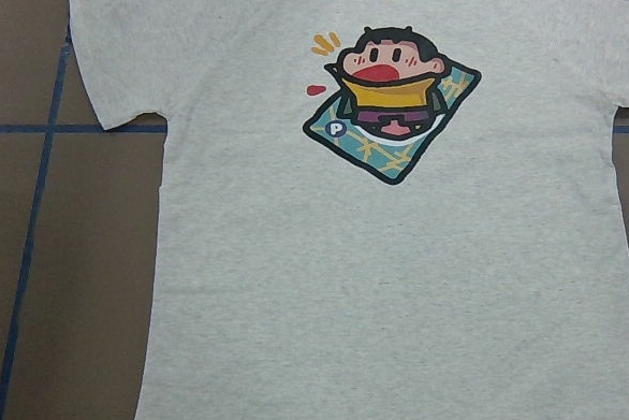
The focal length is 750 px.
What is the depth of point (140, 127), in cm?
89.4
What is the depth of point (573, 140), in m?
0.886
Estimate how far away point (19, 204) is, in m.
0.857
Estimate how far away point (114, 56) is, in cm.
92.6
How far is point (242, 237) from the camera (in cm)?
84.6
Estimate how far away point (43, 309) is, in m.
0.817
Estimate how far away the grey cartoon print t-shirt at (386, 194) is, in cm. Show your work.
Edge pixels: (155, 201), (618, 188)
Real size ≈ 52.9 cm
Size in pixels = √((618 - 155)² + (201 - 188)²) = 463 px
Distance from the camera = focal length · real size / size in pixels = 750 · 52.9 / 463 = 85.7 cm
